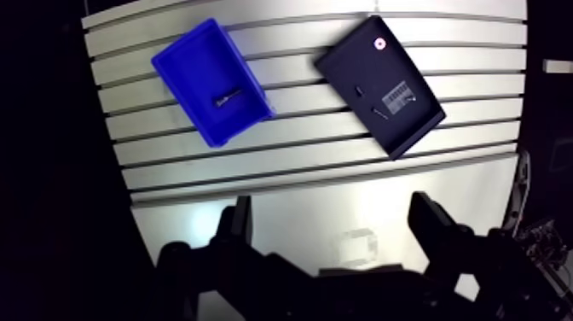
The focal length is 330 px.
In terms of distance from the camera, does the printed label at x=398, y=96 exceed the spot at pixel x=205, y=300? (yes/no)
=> No
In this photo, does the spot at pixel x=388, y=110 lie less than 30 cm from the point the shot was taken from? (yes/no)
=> No
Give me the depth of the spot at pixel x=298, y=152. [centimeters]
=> 55 cm
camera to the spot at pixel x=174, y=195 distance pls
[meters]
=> 0.57 m
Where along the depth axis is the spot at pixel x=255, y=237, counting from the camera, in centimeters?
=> 61 cm
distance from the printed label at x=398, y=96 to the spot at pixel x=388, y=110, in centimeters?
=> 3 cm
